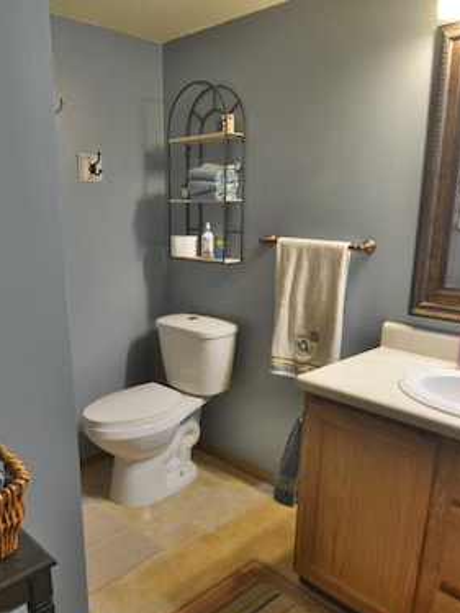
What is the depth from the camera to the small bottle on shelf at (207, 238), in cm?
240.3
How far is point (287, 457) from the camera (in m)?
2.075
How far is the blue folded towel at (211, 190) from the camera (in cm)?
229.1
